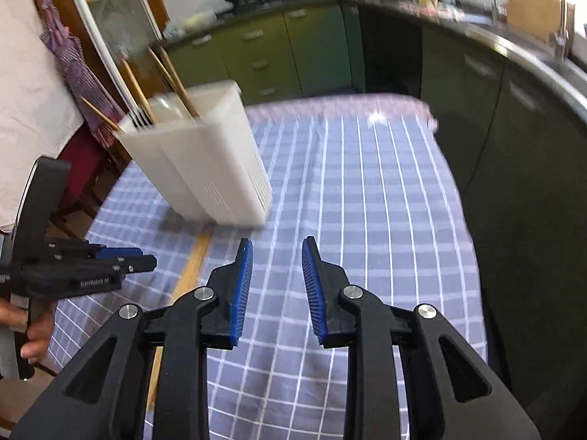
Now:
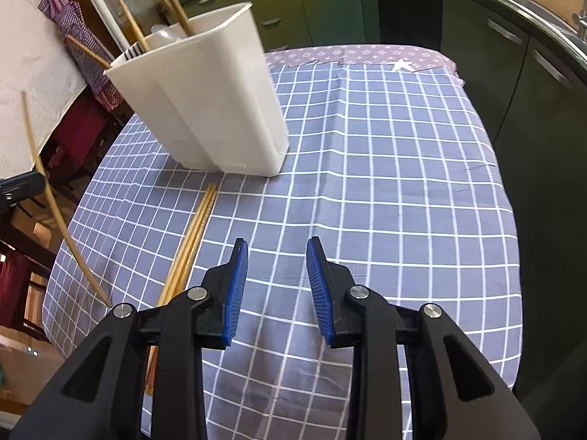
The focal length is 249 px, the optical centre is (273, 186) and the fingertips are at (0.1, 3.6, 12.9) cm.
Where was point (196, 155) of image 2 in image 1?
[193, 209]
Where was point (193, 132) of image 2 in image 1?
[191, 190]
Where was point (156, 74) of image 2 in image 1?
[162, 144]
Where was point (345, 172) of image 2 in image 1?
[320, 219]
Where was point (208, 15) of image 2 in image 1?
[204, 94]
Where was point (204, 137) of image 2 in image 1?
[201, 195]
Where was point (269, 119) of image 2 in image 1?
[255, 181]
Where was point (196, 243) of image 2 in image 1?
[193, 282]
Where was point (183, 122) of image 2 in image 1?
[183, 182]
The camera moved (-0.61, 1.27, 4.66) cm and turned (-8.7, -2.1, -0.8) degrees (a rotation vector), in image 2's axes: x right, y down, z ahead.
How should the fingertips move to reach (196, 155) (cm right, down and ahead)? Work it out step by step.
Same point in image 1: (193, 209)
Lens distortion: too large to triangulate
Depth by eye ≈ 25.8 cm
Right of the camera ≈ -8.4 cm
Down from the camera ≈ -3.3 cm
Offset = (right, down, depth) - fingertips = (-8.4, -3.3, 25.8) - (0.1, 3.6, 12.9) = (-8.5, -6.9, 12.9) cm
Is that point where the fingertips would close? no
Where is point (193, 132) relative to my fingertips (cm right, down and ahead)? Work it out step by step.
Same point in image 1: (191, 190)
Lens distortion: too large to triangulate
Depth by eye ≈ 21.8 cm
Right of the camera ≈ -7.5 cm
Down from the camera ≈ -5.1 cm
Offset = (right, down, depth) - fingertips = (-7.5, -5.1, 21.8) - (0.1, 3.6, 12.9) = (-7.6, -8.7, 8.9) cm
Is that point where the fingertips would close? no
